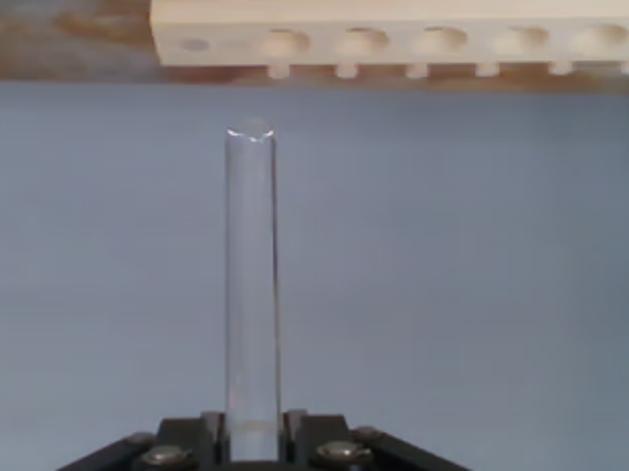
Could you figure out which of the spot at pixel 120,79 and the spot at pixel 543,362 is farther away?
Probably the spot at pixel 543,362.

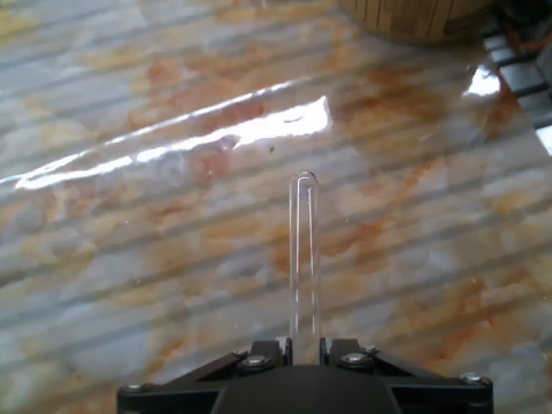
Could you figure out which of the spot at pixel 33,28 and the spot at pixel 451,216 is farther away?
Probably the spot at pixel 33,28.

